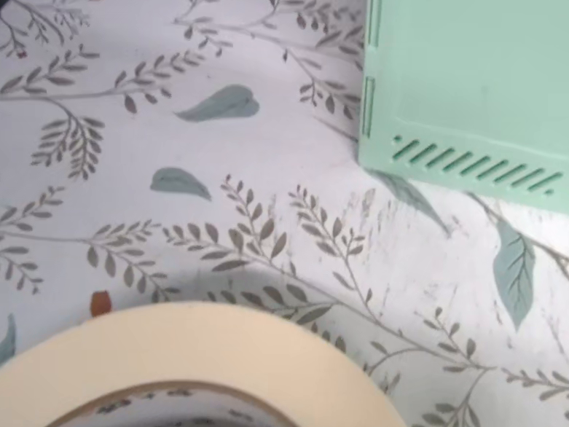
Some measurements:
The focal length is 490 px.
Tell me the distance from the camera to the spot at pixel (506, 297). 153 millimeters
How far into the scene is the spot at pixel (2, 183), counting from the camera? 195 millimeters
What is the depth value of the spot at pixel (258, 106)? 208 millimeters
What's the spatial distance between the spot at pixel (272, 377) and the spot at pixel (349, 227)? 73 millimeters
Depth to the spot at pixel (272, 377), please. 112 millimeters
